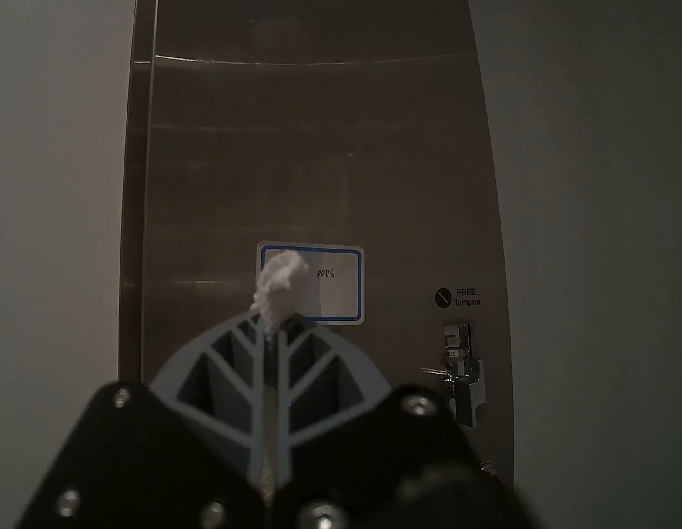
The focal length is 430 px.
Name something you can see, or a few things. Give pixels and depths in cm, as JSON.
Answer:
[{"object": "blue-bordered label", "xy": [336, 282], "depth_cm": 32.5}]

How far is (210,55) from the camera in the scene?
299mm

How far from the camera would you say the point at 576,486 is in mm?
498

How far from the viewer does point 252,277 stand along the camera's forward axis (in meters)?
0.30

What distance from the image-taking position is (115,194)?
33.8 centimetres

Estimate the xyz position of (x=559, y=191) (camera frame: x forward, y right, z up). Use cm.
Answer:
(52.1, 26.8, 8.3)

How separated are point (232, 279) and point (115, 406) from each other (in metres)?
0.22

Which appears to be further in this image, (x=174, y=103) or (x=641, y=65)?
(x=641, y=65)

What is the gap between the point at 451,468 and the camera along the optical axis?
7.0 cm

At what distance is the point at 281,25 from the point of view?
12.81 inches

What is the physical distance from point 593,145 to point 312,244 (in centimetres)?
44.9

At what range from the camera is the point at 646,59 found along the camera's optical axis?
56.9 cm

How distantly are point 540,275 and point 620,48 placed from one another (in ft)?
1.27

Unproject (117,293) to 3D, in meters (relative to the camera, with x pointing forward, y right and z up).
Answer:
(0.337, -0.186, -0.029)

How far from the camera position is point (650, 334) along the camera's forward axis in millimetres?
561

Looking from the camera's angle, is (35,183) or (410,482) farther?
(35,183)

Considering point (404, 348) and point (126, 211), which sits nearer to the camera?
point (126, 211)

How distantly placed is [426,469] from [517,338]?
1.464ft
